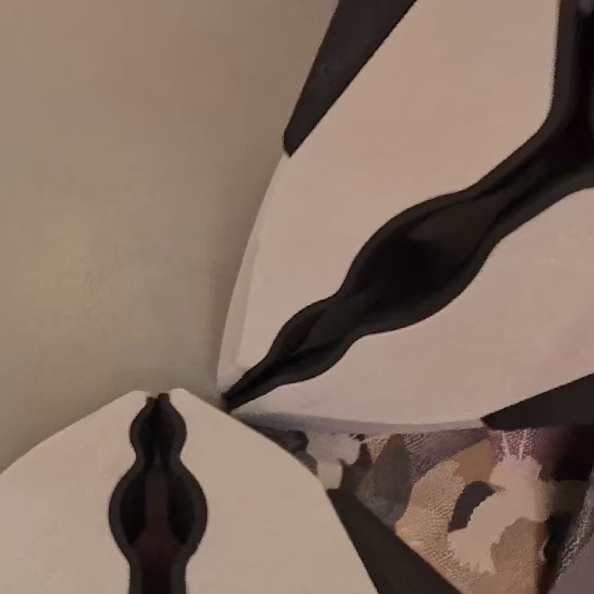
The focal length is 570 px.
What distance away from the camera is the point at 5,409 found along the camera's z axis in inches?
5.19

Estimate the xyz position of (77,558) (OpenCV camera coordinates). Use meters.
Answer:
(-0.031, 0.036, 0.070)

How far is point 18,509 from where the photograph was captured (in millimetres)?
78

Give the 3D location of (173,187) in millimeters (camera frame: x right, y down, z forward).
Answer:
(-35, -28, 160)

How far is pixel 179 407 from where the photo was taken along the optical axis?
11.2 cm

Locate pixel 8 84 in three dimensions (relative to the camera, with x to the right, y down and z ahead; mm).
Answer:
(-80, -58, 161)

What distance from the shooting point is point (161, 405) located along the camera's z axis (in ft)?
0.377

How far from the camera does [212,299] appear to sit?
152 millimetres

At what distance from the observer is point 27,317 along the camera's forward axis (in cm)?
14.1

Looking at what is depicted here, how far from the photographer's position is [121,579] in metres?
0.068

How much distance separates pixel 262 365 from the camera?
124 millimetres

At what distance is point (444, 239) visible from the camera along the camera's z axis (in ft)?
0.544
